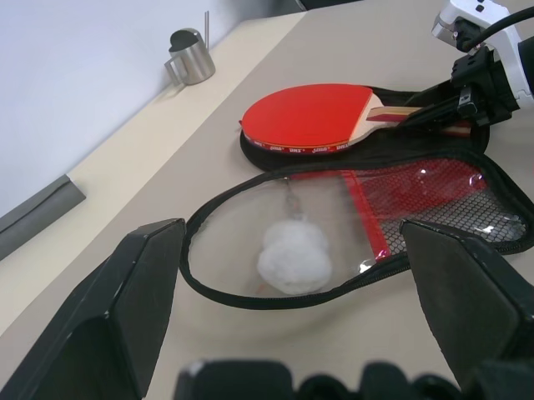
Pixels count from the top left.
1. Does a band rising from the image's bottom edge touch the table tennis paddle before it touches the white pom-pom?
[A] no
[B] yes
A
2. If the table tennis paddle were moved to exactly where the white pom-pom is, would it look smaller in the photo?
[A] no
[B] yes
A
